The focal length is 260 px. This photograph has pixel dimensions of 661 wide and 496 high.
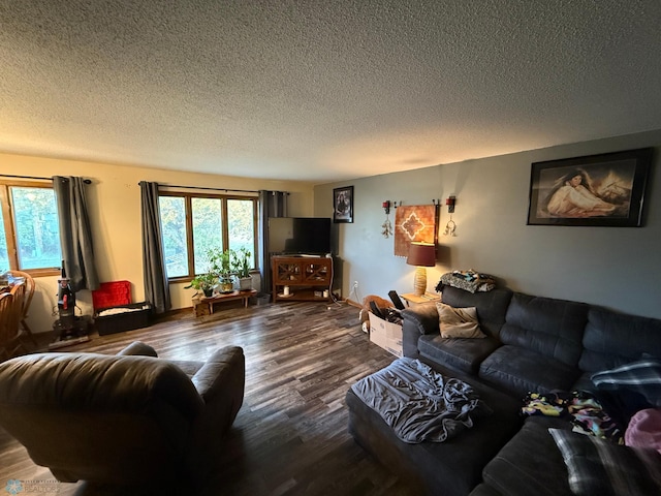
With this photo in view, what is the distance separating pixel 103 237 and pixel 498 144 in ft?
16.2

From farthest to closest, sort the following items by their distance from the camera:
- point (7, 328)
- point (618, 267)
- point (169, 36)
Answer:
point (7, 328), point (618, 267), point (169, 36)

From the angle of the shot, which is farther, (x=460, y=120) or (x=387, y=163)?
(x=387, y=163)

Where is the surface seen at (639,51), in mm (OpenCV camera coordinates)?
(1251, -796, 1043)

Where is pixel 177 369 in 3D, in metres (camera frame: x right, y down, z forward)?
(-0.68, 0.54, 1.15)

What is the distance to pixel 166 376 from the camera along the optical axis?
1057 millimetres

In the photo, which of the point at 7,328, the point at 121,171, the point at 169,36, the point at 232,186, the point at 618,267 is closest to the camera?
the point at 169,36

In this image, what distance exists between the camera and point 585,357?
2.03 metres

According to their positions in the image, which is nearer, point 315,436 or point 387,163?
point 315,436

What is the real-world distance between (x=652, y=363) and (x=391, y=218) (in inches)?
111

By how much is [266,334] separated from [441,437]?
2.56 metres

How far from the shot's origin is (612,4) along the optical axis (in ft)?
2.71

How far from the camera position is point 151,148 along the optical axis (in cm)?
264

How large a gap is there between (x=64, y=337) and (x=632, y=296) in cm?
586

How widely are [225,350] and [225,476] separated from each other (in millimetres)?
717

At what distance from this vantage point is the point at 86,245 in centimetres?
337

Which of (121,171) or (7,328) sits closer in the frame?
(7,328)

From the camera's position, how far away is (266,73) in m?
1.25

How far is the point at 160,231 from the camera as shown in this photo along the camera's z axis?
391cm

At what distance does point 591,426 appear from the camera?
4.55 ft

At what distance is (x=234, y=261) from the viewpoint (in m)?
4.66

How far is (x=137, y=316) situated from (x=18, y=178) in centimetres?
212

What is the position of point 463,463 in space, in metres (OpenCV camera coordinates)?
(0.64, 1.04, 1.25)
